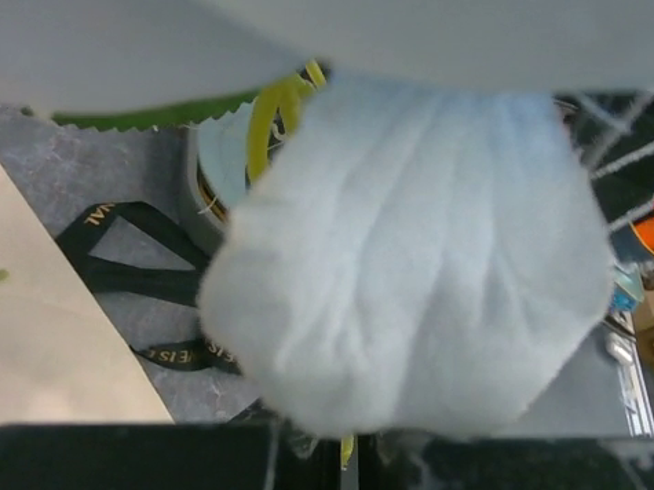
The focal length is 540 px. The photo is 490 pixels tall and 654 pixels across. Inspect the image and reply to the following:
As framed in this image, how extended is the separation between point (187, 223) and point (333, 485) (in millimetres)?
451

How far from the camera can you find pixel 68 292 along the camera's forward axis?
0.412 metres

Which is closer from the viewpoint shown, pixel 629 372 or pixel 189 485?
pixel 189 485

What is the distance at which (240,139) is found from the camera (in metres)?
0.571

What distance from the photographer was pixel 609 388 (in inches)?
32.53

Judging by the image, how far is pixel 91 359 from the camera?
393mm

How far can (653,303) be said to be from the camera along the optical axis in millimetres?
2827

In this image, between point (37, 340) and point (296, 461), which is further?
point (37, 340)

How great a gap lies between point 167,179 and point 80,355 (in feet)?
0.669

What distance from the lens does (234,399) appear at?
449mm

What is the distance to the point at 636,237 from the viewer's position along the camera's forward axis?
855 millimetres

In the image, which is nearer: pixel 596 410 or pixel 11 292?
pixel 11 292

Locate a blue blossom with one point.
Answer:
(405, 278)

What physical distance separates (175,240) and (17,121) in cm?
16.3

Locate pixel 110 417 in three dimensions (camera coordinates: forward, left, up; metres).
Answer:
(0.379, 0.150, -0.120)

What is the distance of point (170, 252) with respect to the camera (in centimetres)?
48.9

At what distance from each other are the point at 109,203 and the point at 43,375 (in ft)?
0.544

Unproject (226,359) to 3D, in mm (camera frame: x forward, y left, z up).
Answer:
(442, 81, -93)
